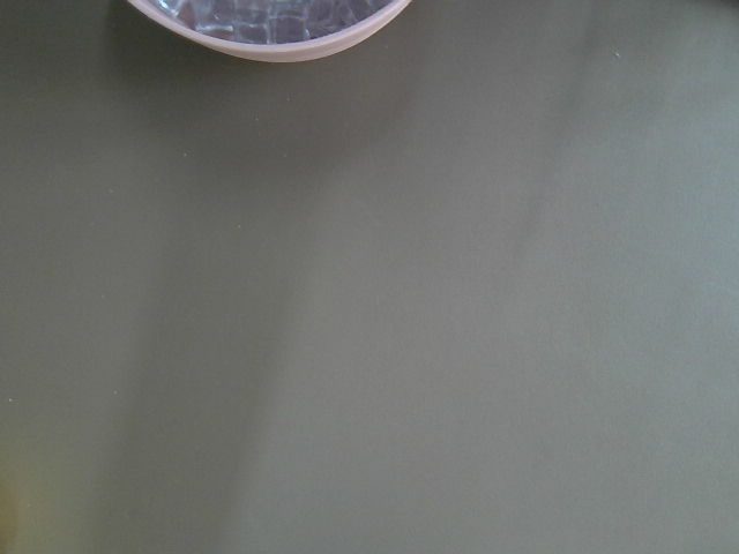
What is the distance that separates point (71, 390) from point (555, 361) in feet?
1.068

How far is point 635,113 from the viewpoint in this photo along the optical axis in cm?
34.6

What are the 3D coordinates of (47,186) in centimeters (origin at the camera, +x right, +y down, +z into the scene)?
(-21.1, -5.8, 34.8)

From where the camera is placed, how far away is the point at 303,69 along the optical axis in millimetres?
344

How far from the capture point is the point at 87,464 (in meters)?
0.361

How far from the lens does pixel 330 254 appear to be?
35.2 cm

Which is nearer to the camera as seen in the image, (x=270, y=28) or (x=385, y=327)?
(x=270, y=28)

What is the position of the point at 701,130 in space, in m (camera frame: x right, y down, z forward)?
(0.215, -0.094, 0.347)

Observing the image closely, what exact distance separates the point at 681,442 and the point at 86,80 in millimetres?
462

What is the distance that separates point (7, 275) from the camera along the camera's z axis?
13.86 inches

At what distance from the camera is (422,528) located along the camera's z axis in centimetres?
36.4

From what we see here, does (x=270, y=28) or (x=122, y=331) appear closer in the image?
(x=270, y=28)

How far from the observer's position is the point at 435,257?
0.352 m

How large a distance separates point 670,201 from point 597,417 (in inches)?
5.95

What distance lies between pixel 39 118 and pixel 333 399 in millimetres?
266

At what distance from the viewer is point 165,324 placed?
0.355m

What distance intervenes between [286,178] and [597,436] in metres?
0.270

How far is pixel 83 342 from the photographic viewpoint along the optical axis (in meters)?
0.355

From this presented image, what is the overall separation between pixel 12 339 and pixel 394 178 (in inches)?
10.87

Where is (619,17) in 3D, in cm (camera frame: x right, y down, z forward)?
(16.0, -16.6, 34.2)

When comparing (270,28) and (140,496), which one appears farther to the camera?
(140,496)
